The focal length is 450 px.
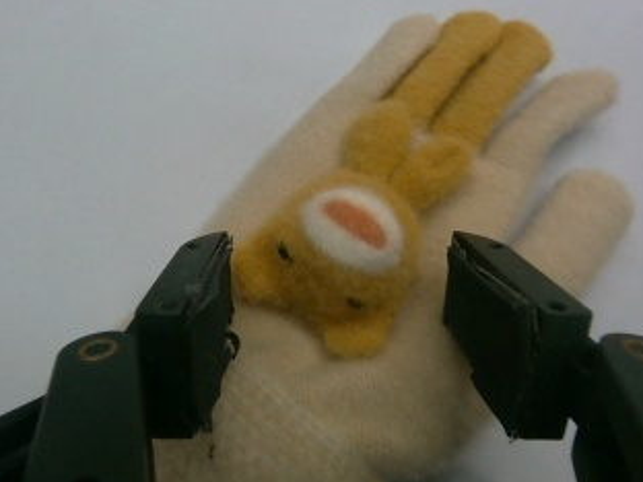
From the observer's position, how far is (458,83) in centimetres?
14.4

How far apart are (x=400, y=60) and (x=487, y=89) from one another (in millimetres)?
28

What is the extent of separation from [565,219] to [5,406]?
15.2 cm

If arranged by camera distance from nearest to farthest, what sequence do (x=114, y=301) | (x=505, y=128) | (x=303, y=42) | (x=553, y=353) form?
(x=553, y=353) < (x=114, y=301) < (x=505, y=128) < (x=303, y=42)

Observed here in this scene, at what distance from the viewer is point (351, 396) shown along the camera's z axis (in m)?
0.087

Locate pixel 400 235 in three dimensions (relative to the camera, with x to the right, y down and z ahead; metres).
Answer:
(0.016, -0.001, 0.094)

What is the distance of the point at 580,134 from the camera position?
0.508 ft

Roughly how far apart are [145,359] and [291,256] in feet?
0.112

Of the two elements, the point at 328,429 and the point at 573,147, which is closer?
the point at 328,429

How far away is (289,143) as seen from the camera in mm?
132

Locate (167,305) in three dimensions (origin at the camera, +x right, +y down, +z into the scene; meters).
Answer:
(-0.024, 0.010, 0.068)

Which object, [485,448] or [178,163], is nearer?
[485,448]

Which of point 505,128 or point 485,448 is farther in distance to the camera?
point 505,128

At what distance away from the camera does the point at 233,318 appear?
0.308 ft

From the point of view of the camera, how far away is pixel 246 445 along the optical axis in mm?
82

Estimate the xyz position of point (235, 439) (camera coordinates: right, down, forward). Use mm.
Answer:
(-16, 37, 83)

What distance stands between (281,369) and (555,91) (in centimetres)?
12.5

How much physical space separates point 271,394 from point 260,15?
5.81 inches

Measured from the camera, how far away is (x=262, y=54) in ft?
0.539

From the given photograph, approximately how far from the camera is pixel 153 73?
0.520 feet

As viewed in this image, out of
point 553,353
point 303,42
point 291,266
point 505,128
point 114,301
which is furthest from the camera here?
point 303,42

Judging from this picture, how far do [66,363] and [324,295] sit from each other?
0.154 ft

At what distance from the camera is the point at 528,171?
0.127 meters
